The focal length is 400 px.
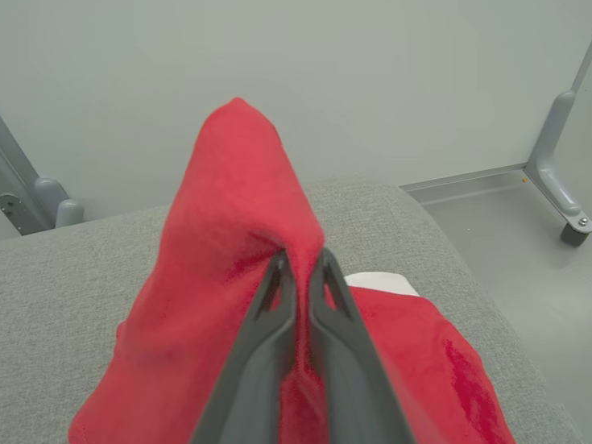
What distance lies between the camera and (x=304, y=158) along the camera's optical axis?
2.395 feet

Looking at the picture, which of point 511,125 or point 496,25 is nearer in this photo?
point 496,25

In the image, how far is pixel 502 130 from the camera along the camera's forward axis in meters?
0.782

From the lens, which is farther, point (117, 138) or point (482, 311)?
point (117, 138)

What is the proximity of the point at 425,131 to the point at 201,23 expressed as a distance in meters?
0.436

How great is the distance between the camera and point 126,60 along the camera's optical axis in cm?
55.0

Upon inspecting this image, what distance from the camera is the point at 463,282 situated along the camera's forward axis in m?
0.318

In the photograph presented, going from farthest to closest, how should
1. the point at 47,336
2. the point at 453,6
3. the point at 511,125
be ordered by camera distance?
the point at 511,125
the point at 453,6
the point at 47,336

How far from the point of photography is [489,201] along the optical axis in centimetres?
92.8

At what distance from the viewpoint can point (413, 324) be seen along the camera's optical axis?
0.817ft

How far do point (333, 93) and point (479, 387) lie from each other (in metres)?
0.527

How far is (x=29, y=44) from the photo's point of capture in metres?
0.509

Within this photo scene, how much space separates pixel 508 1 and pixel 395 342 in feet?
1.997

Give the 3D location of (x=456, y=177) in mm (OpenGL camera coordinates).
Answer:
(338, 93, -848)

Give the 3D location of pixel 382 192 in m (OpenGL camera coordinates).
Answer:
(0.090, 0.030, -0.417)

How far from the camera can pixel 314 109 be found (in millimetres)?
667

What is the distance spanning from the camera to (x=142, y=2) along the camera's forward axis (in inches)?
19.95

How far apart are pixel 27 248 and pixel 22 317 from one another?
0.098 meters

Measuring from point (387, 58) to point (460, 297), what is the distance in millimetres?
455

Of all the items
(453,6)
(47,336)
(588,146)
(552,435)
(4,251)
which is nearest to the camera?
(552,435)

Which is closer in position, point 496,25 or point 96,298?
point 96,298

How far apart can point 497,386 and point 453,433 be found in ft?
0.189

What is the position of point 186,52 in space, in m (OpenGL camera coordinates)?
(-0.155, 0.240, -0.562)
